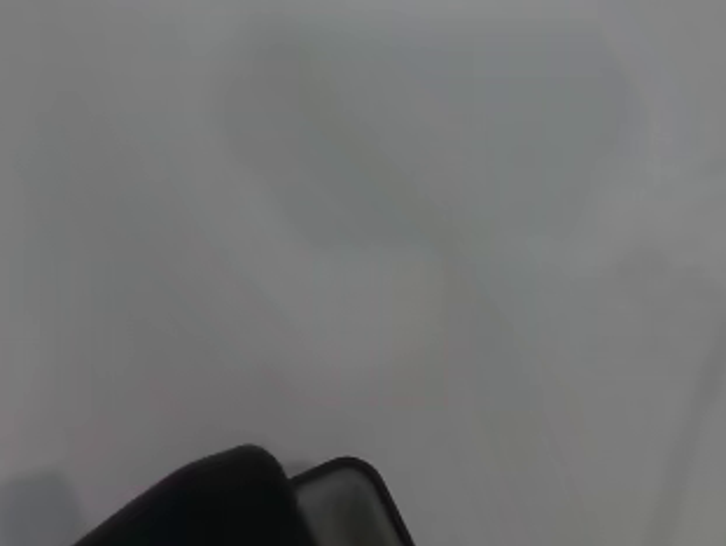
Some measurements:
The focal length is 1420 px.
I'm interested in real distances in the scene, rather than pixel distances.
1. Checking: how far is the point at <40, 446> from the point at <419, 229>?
~10.3 centimetres
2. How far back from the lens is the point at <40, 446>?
~29.0 centimetres
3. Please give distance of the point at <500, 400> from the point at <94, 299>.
~9.4 centimetres
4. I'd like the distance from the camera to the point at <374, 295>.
~32.6 centimetres
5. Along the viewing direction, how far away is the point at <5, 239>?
~30.5 centimetres
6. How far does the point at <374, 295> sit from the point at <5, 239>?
~8.4 centimetres
